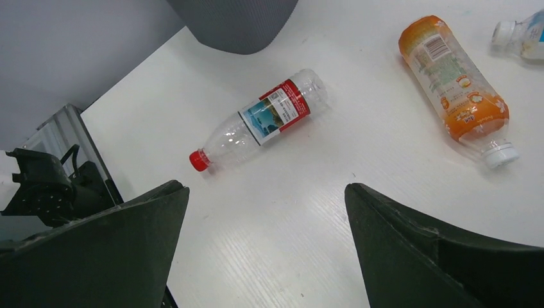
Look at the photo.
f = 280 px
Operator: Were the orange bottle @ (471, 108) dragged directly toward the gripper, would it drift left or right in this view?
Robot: left
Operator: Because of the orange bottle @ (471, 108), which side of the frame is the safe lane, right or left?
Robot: left
